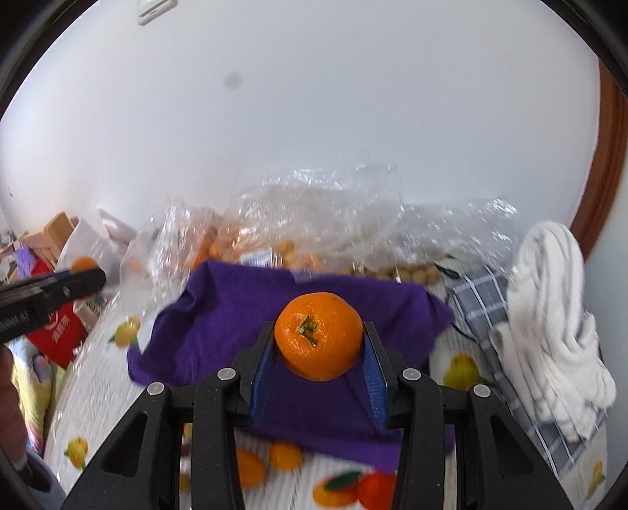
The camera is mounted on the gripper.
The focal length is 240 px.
Which way the large orange at (317, 328) moves to reach the purple towel at (219, 316), left or right in the image: left.
Pushing the purple towel at (219, 316) to the large orange at (317, 328) moves it, in depth from the camera, closer
